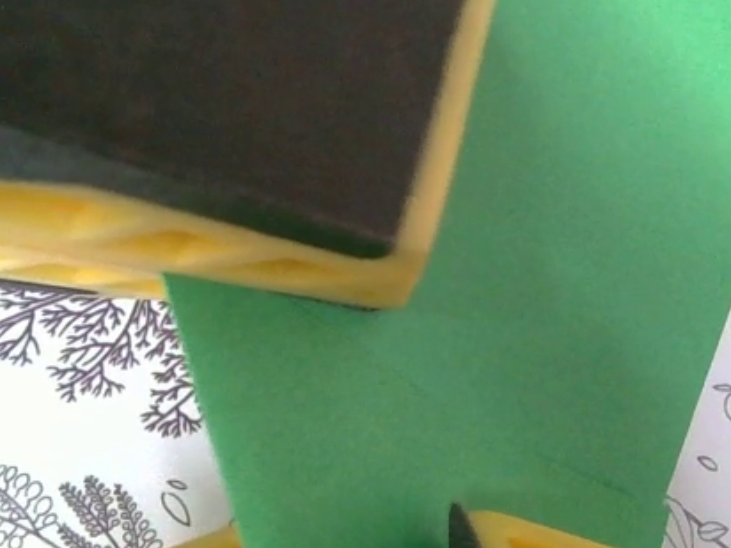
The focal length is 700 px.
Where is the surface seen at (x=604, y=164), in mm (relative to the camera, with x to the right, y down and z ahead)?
(41, -19, 119)

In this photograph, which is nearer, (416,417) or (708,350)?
(416,417)

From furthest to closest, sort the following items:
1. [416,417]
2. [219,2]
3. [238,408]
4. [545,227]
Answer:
[545,227]
[416,417]
[238,408]
[219,2]

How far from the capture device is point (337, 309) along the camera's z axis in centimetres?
8.6

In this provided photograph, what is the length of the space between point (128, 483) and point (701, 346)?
9.9 centimetres

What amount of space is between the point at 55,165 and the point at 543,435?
91 millimetres

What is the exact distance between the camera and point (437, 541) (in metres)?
0.090

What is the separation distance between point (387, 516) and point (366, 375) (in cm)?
1.7

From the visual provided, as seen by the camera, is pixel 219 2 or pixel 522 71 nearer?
pixel 219 2

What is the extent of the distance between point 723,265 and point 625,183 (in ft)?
0.083

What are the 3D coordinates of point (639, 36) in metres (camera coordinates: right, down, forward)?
(0.050, -0.043, 0.125)

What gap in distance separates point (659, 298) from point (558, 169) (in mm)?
29

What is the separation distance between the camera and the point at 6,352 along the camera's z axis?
107 mm

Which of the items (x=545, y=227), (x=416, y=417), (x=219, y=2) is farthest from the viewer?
(x=545, y=227)

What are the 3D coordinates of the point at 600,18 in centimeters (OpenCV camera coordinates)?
(4.2, -4.5, 12.2)

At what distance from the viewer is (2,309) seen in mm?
109

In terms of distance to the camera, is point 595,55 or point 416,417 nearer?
point 416,417

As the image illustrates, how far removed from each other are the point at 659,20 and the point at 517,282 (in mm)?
60

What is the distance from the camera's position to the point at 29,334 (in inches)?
4.28

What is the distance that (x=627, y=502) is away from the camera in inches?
4.48

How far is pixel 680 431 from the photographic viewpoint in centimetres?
12.0

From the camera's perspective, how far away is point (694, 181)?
0.125m

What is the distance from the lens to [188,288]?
2.64 inches
